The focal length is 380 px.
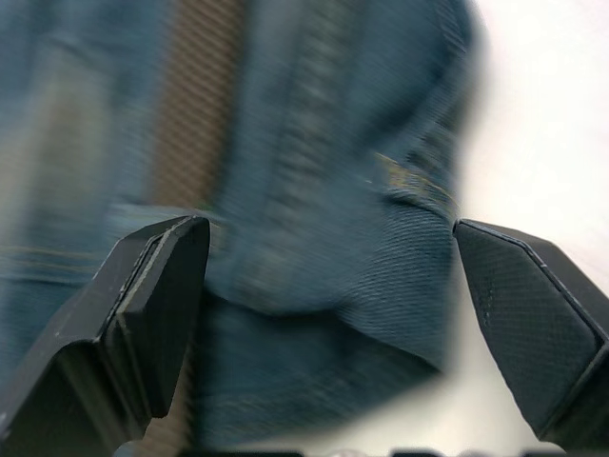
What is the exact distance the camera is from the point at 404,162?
10.0 centimetres

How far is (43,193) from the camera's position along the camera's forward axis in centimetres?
13.6

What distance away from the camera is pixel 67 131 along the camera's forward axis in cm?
14.2

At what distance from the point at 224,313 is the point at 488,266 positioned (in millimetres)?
70

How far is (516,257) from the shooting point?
69 mm

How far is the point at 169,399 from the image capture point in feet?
0.22

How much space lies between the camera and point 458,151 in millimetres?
113

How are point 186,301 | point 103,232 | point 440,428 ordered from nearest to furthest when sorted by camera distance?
1. point 186,301
2. point 440,428
3. point 103,232

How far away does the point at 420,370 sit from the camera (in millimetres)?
90

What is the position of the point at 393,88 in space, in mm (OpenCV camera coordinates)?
(27, -40, 108)

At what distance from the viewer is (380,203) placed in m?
0.10

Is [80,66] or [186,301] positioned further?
[80,66]

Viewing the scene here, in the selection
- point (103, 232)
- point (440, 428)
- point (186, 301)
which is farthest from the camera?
point (103, 232)

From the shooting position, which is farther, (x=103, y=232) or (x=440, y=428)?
(x=103, y=232)

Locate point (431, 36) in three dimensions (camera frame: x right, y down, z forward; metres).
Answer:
(0.042, -0.060, 0.117)

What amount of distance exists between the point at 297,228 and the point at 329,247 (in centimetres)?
1.0

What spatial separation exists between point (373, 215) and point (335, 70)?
0.05 m

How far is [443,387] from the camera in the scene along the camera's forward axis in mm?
101

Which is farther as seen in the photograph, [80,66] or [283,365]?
[80,66]

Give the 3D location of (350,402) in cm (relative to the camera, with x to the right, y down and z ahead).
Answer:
(1.3, 4.4, 9.5)

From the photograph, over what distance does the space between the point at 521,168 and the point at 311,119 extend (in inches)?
2.51

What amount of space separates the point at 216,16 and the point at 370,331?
0.404 ft
